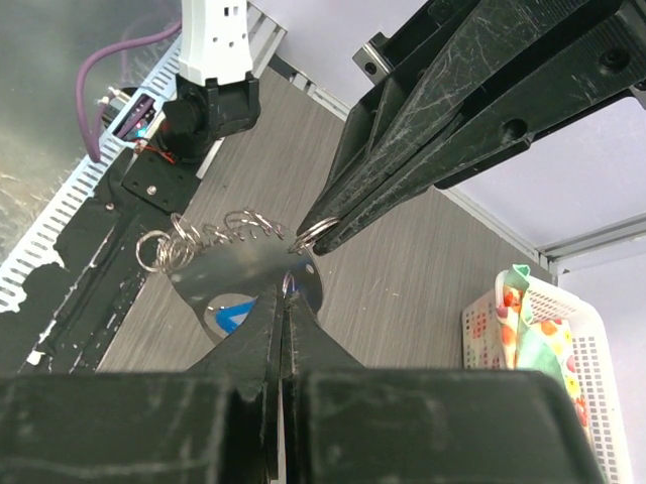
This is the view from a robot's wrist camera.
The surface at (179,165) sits 54 centimeters from the camera.
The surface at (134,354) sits 45 centimeters from the camera.
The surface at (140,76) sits 56 centimeters from the camera.
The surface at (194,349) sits 48 centimeters from the camera.
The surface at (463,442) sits 3 centimeters from the camera.
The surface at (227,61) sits 43 centimeters from the camera.
